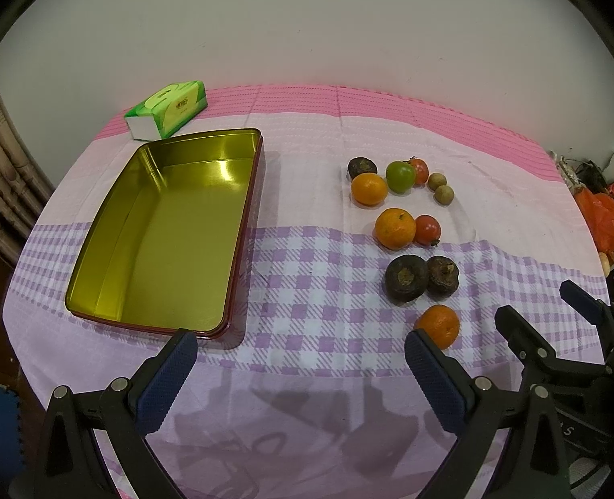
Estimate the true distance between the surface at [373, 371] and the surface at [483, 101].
~61.6 cm
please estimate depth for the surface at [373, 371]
~17.4 cm
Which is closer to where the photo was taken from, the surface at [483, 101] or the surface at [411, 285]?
the surface at [411, 285]
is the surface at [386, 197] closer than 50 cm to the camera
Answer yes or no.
yes
